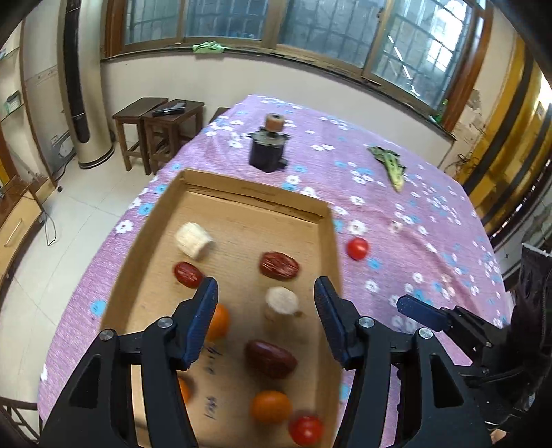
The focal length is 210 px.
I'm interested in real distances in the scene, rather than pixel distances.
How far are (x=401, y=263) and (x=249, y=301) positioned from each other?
0.788ft

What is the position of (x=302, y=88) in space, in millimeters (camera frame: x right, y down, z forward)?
(218, -820, 1065)

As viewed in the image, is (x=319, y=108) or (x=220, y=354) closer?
(x=220, y=354)

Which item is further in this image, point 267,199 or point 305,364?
point 267,199

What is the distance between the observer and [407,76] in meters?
0.949

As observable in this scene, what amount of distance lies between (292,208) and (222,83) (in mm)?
1255

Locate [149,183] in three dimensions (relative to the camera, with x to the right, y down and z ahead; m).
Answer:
(-0.176, -0.064, 0.284)

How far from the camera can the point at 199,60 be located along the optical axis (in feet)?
3.293

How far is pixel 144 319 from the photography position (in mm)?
166

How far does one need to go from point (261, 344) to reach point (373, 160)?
0.501m

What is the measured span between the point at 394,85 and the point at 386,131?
33.5 cm

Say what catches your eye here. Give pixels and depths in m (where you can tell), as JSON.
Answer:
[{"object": "green bitter gourd", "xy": [390, 165], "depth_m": 0.446}, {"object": "shallow cardboard tray", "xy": [255, 198], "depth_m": 0.280}, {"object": "cherry tomato", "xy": [306, 430]}]

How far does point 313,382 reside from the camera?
164 millimetres

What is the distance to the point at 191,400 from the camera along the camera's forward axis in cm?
12.9

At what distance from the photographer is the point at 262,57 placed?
0.957 metres

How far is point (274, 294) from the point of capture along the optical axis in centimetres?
19.2

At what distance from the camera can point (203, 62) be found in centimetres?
101.2

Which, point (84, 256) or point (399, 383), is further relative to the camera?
point (84, 256)
